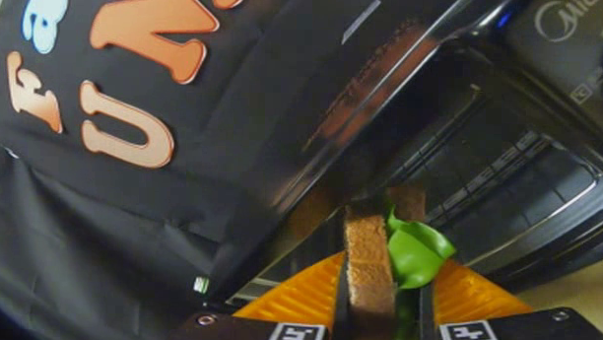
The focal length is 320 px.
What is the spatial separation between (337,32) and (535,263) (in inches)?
19.46

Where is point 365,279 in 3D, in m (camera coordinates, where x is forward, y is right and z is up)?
(0.114, 0.022, -0.048)

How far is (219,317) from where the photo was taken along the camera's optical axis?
0.298 ft

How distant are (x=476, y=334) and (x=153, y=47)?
69.0 cm

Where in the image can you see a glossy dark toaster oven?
(533, 73)

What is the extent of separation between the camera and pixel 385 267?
11.5cm

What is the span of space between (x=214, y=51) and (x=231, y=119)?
0.542 feet

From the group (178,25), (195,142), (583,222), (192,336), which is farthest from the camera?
(195,142)

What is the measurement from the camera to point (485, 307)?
0.282 ft

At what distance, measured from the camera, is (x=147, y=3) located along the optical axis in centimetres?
49.2

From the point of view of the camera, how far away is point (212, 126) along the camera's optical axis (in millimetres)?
679

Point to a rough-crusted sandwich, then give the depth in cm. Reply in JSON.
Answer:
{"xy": [375, 271], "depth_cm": 11.5}

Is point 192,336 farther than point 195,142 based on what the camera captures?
No

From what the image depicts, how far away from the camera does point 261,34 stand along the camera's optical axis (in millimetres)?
527

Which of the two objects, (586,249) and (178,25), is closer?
(586,249)

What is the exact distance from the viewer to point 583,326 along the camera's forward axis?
0.05 metres

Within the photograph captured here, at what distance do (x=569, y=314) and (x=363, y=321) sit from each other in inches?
2.90

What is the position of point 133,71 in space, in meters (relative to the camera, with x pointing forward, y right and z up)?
(0.606, -0.382, 0.226)

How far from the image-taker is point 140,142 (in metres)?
0.75
